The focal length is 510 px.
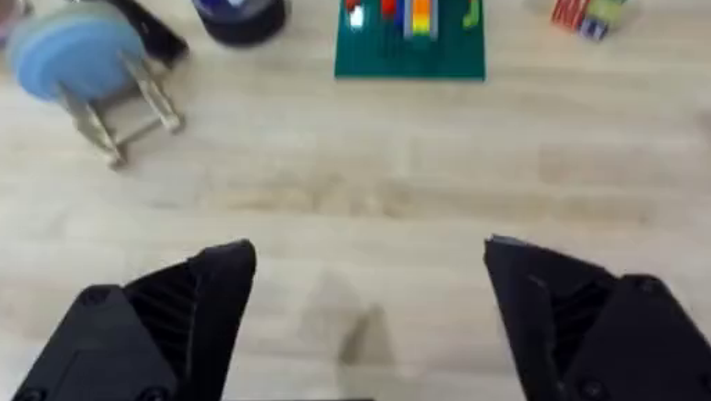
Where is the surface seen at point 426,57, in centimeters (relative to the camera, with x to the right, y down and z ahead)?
(7.6, -15.3, 54.7)

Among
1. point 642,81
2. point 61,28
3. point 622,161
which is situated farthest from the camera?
point 642,81

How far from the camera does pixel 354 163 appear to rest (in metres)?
0.507

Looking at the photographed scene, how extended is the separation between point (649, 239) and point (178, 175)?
45.6cm

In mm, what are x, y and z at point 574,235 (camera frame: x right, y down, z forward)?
(204, 32, 467)

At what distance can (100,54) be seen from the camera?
1.570 feet

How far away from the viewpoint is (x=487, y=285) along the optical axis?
45.5 cm

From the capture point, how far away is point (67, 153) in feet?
1.741

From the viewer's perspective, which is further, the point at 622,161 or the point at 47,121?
the point at 47,121

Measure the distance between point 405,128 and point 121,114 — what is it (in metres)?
0.299

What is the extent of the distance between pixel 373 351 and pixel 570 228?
21.5cm

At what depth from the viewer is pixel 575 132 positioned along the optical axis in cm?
50.6

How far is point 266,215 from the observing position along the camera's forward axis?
1.615 feet

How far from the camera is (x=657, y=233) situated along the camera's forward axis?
0.462 m

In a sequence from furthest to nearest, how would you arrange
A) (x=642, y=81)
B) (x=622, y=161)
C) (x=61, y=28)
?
(x=642, y=81) → (x=622, y=161) → (x=61, y=28)

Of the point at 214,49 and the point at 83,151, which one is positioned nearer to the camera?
the point at 83,151

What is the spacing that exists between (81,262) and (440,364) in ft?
1.141

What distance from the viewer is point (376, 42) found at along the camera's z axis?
55.7 centimetres

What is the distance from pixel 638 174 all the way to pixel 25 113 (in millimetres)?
634

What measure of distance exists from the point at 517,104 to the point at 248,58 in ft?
0.959

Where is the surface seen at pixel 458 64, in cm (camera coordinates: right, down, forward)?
(10.9, -14.5, 54.1)

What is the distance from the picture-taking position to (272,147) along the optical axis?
0.519m
